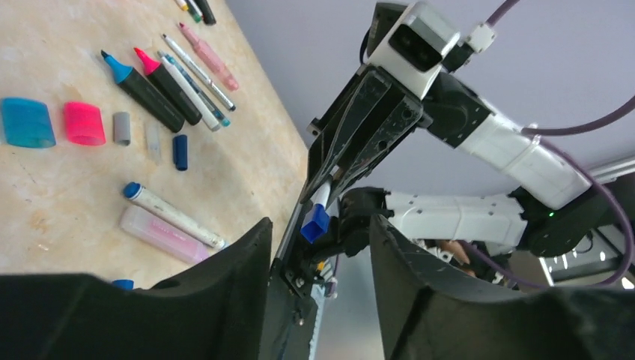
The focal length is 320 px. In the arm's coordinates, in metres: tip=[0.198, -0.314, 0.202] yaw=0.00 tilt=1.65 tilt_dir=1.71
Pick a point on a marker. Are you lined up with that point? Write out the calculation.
Marker: pixel (131, 82)
Where the gripper would land if lowered vertically: (76, 321)
Offset right in the picture: about -0.079 m (as if seen from straight overhead; perspective puts the point's pixel right of the landing spot)
Offset up in the picture: about 0.197 m
Picture right, in the arm's axes = (cos(yaw), sin(yaw)) = (cos(0.00), sin(0.00)) = (1.000, 0.000)
Picture up, in the arm's axes = (-sin(yaw), cos(yaw)) = (0.000, 1.000)
Move = offset right * picture right + offset up * picture up = -0.079 * (1.000, 0.000) + 0.197 * (0.000, 1.000) = (-0.079, 0.197) m
Goal = tip + move = (0.198, -0.314) + (-0.079, 0.197) = (0.119, -0.117) m
Distance to move = sqrt((-0.079)^2 + 0.197^2) = 0.212 m
Lined up (within 0.02 m)? 0.212 >= 0.02, so no
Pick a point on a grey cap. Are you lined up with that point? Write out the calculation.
Grey cap: pixel (122, 116)
Where the gripper would land if lowered vertically: (76, 321)
Offset right in the picture: about -0.063 m (as if seen from straight overhead; perspective puts the point's pixel right of the landing spot)
Offset up in the picture: about 0.161 m
Picture right, in the arm's axes = (cos(yaw), sin(yaw)) = (cos(0.00), sin(0.00)) = (1.000, 0.000)
Picture up, in the arm's axes = (-sin(yaw), cos(yaw)) = (0.000, 1.000)
Move = offset right * picture right + offset up * picture up = -0.063 * (1.000, 0.000) + 0.161 * (0.000, 1.000) = (-0.063, 0.161) m
Goal = tip + move = (0.198, -0.314) + (-0.063, 0.161) = (0.135, -0.153) m
Distance to move = sqrt((-0.063)^2 + 0.161^2) = 0.173 m
Lined up (within 0.02 m)? 0.173 >= 0.02, so no
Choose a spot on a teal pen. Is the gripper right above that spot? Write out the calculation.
Teal pen: pixel (217, 112)
Where the gripper would land if lowered vertically: (76, 321)
Offset right in the picture: about 0.018 m
Offset up in the picture: about 0.294 m
Picture right, in the arm's axes = (cos(yaw), sin(yaw)) = (cos(0.00), sin(0.00)) = (1.000, 0.000)
Picture up, in the arm's axes = (-sin(yaw), cos(yaw)) = (0.000, 1.000)
Move = offset right * picture right + offset up * picture up = 0.018 * (1.000, 0.000) + 0.294 * (0.000, 1.000) = (0.018, 0.294) m
Goal = tip + move = (0.198, -0.314) + (0.018, 0.294) = (0.216, -0.020) m
Distance to move = sqrt(0.018^2 + 0.294^2) = 0.295 m
Lined up (within 0.02 m)? 0.295 >= 0.02, so no
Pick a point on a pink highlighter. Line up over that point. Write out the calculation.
Pink highlighter: pixel (208, 55)
Where the gripper would land if lowered vertically: (76, 321)
Offset right in the picture: about -0.037 m (as if seen from straight overhead; perspective puts the point's pixel right of the landing spot)
Offset up in the picture: about 0.370 m
Picture right, in the arm's axes = (cos(yaw), sin(yaw)) = (cos(0.00), sin(0.00)) = (1.000, 0.000)
Picture up, in the arm's axes = (-sin(yaw), cos(yaw)) = (0.000, 1.000)
Move = offset right * picture right + offset up * picture up = -0.037 * (1.000, 0.000) + 0.370 * (0.000, 1.000) = (-0.037, 0.370) m
Goal = tip + move = (0.198, -0.314) + (-0.037, 0.370) = (0.161, 0.056) m
Distance to move = sqrt((-0.037)^2 + 0.370^2) = 0.372 m
Lined up already (within 0.02 m)? 0.372 >= 0.02, so no
